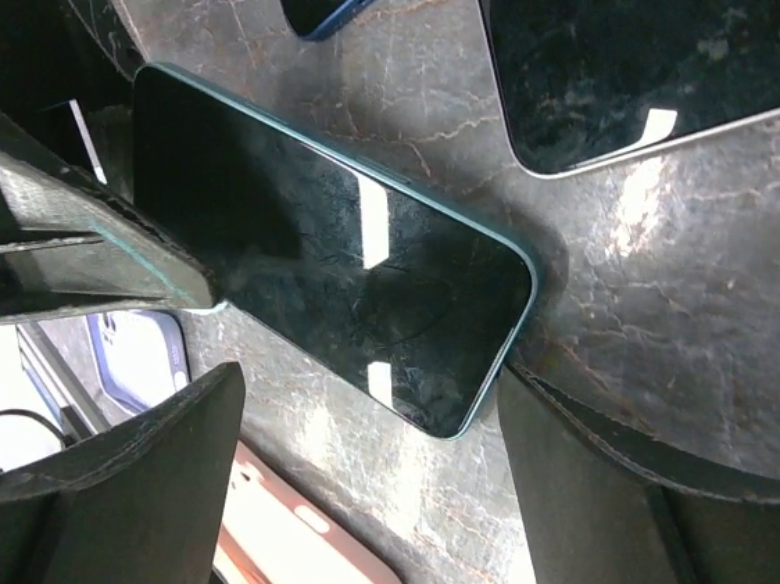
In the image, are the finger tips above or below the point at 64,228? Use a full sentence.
In the image, the finger tips are below the point at 64,228.

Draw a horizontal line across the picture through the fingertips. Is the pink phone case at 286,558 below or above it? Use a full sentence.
In the picture, the pink phone case at 286,558 is below the fingertips.

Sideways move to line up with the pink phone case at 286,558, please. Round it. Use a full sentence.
The horizontal offset in the image from the tool tip to the pink phone case at 286,558 is 4 cm left.

